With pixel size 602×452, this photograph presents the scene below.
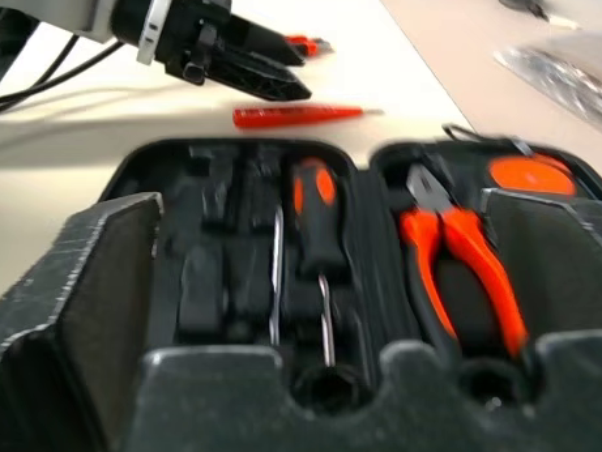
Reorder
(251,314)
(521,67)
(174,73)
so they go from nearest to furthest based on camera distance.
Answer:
(251,314)
(174,73)
(521,67)

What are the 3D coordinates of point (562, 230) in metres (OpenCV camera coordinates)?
(0.038, 0.001, 0.076)

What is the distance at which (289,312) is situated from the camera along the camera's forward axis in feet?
0.802

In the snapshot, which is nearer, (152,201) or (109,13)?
(152,201)

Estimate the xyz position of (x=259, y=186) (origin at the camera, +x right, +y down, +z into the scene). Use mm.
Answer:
(-26, -25, 317)

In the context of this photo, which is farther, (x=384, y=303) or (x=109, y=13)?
(x=109, y=13)

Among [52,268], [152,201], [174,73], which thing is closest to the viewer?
[52,268]

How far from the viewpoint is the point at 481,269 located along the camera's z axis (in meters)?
0.261

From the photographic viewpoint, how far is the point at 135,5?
1.083ft

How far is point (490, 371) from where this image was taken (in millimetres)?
51

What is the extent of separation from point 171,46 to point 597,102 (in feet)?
1.121

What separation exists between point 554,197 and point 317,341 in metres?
0.168

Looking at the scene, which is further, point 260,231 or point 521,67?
point 521,67

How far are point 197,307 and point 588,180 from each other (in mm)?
243

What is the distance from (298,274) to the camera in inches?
10.30

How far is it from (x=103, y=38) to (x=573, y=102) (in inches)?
14.99

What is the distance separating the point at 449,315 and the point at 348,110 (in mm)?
224

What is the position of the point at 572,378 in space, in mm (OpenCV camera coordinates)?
(25, 14, 49)

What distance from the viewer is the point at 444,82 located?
0.494 meters

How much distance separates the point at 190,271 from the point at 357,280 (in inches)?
3.27

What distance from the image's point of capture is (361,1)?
646 millimetres

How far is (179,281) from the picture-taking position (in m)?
0.261

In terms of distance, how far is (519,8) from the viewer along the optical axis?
65.9 cm
